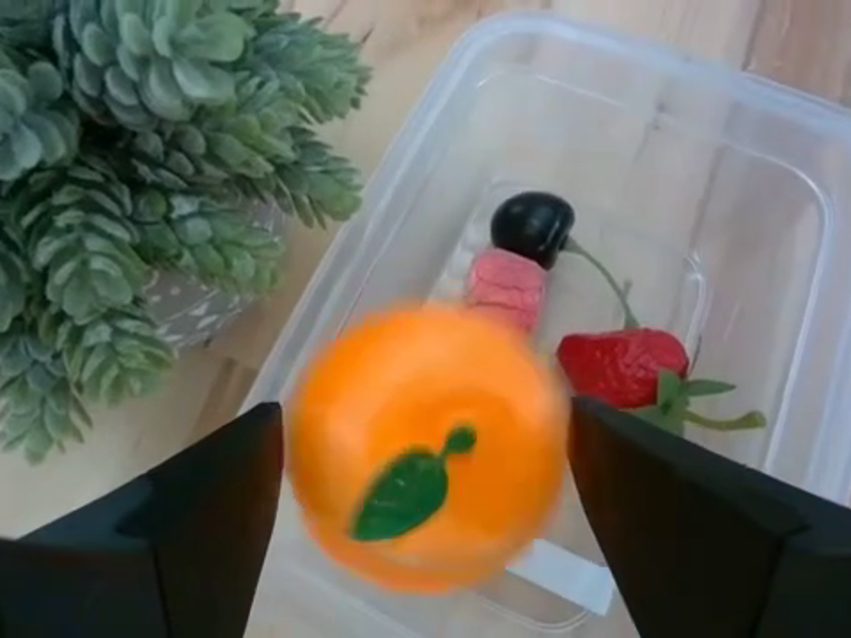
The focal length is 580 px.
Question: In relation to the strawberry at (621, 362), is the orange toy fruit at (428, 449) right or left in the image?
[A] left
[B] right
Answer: A

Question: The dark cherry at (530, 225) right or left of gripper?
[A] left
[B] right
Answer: B

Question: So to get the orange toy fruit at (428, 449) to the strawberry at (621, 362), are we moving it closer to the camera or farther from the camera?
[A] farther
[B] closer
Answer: A

